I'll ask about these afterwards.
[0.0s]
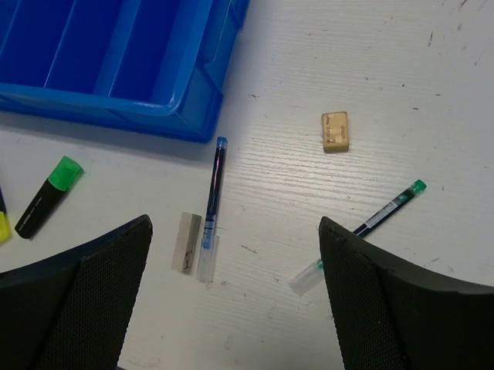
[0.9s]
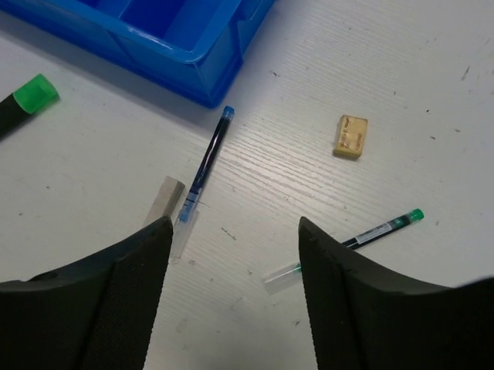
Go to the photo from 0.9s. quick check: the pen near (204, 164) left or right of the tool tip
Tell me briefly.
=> Measured against the claw, the pen near (204, 164) lies left.
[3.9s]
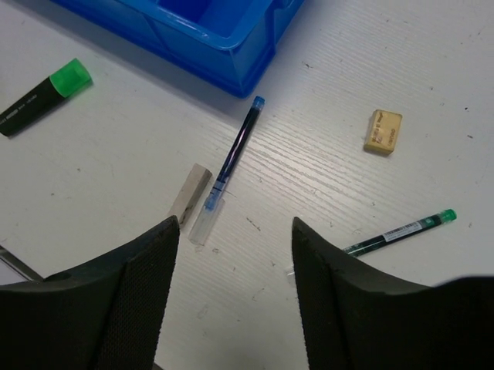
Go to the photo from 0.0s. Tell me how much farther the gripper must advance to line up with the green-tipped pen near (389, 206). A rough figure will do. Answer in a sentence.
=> Moving straight along its axis, the tool tip reaches the level of the green-tipped pen near (389, 206) after 7 cm.
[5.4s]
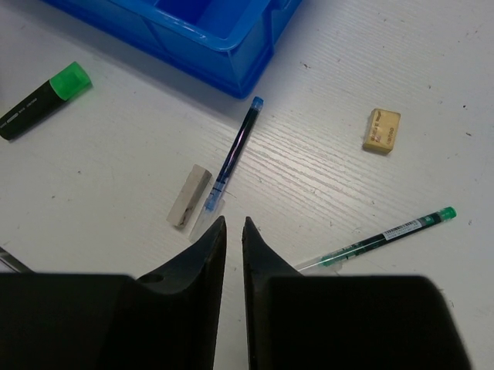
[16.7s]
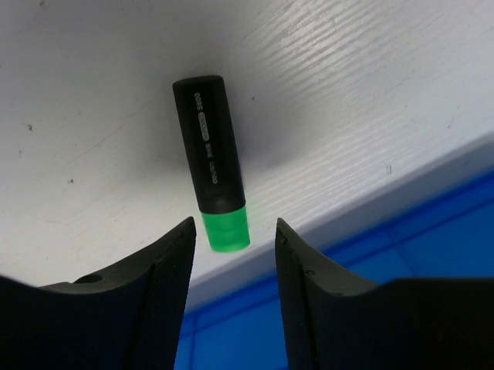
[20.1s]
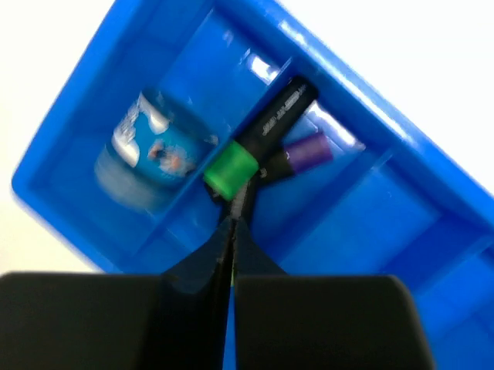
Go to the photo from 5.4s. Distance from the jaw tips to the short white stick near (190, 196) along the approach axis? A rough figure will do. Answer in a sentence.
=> For the fingertips to be even with the short white stick near (190, 196), the arm must advance 7 cm.
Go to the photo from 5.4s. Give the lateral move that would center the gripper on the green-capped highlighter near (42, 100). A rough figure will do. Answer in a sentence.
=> Seen from the wrist camera, the green-capped highlighter near (42, 100) is offset from the fingertips by 20 cm to the left.
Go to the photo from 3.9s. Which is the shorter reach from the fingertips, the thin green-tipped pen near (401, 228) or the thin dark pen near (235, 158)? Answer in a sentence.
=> Of the thin green-tipped pen near (401, 228) and the thin dark pen near (235, 158), the one closer to the gripper's fingertips is the thin dark pen.
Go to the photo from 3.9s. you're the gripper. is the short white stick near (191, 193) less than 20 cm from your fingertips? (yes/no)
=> yes
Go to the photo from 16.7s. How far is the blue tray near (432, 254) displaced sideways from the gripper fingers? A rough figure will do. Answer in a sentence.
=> Relative to the jaws, the side-to-side position of the blue tray near (432, 254) is 11 cm to the right.
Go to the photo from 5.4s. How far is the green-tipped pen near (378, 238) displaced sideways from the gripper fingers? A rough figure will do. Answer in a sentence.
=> The TCP must translate sideways to align with the green-tipped pen near (378, 238), by 11 cm to the right.
